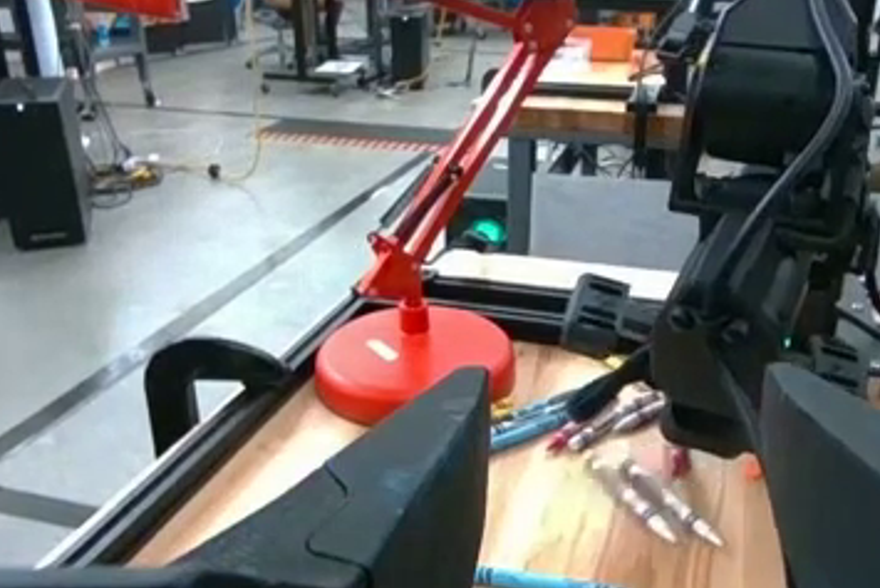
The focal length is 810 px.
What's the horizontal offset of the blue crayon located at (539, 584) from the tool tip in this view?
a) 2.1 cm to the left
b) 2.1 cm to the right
a) 2.1 cm to the left
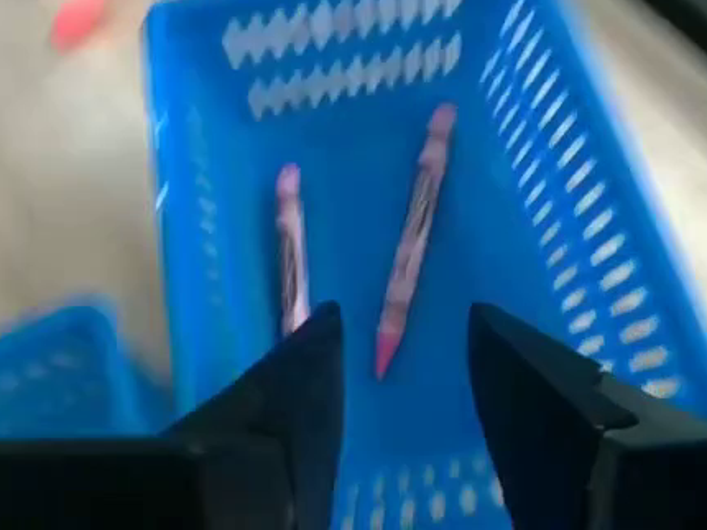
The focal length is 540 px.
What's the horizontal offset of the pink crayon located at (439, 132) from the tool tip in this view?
1.6 cm to the right
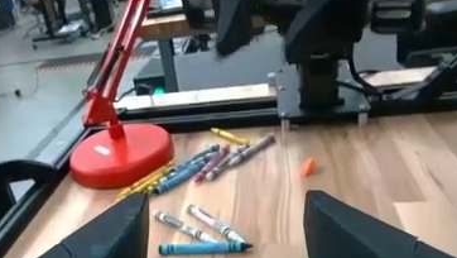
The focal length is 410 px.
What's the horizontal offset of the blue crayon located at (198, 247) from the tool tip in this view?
0.4 cm to the left
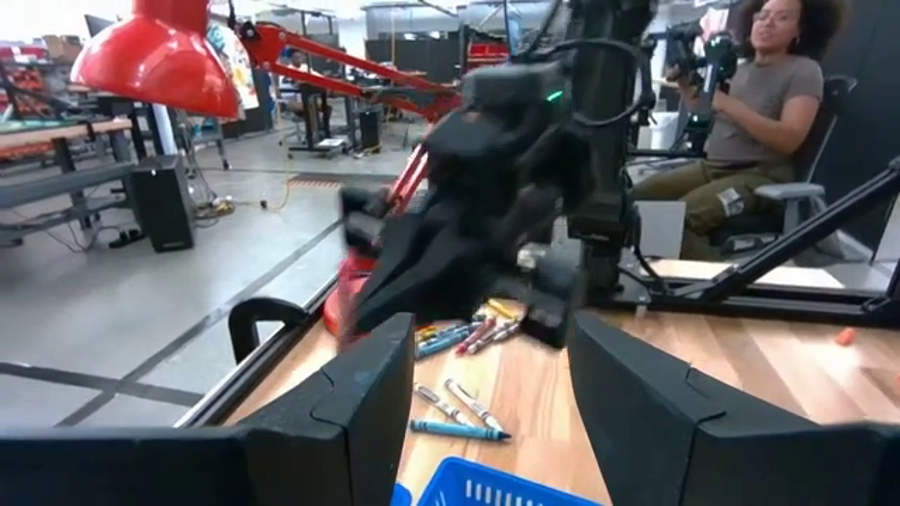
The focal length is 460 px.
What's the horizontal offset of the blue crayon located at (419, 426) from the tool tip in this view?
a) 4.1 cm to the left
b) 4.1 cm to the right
a) 4.1 cm to the left
